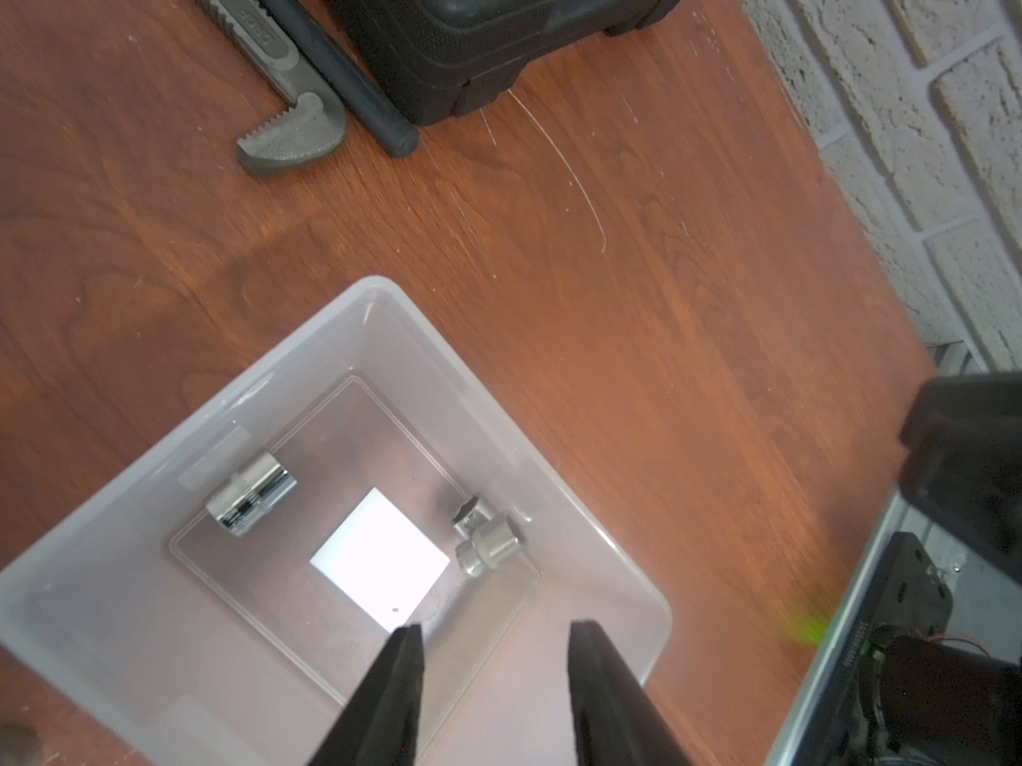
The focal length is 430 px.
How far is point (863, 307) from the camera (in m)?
0.37
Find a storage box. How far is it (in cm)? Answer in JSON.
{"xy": [360, 297], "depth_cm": 12.3}
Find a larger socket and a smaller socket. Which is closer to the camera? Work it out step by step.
Larger socket: pixel (251, 494), depth ≈ 15.2 cm
Smaller socket: pixel (488, 538), depth ≈ 18.5 cm
Comparison: 15.2 < 18.5
Closer to the camera: larger socket
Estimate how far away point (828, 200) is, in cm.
37.2
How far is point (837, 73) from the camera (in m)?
0.37
